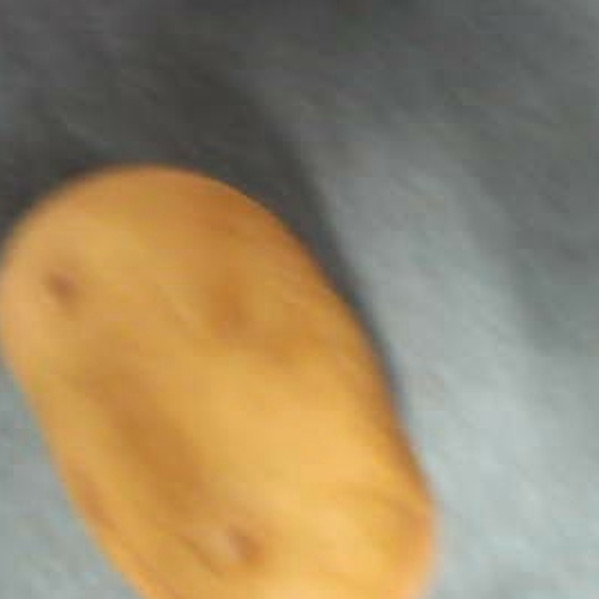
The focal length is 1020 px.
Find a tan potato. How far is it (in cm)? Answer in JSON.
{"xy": [203, 384], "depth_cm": 15.3}
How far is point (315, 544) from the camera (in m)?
0.153
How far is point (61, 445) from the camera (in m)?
0.168
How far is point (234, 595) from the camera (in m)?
0.156
